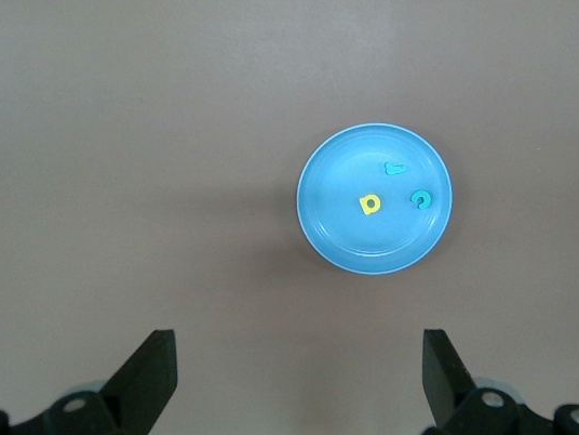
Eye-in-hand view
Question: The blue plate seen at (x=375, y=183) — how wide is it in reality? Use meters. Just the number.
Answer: 0.198

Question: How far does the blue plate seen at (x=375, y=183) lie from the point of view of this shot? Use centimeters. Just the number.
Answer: 54.9

